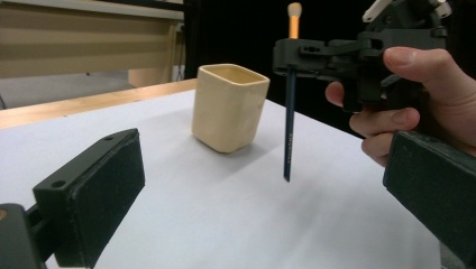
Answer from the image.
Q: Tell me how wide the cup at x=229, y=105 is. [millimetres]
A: around 99 millimetres
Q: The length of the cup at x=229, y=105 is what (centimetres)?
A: around 13.9 centimetres
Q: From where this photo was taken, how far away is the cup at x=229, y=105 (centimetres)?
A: around 31.9 centimetres
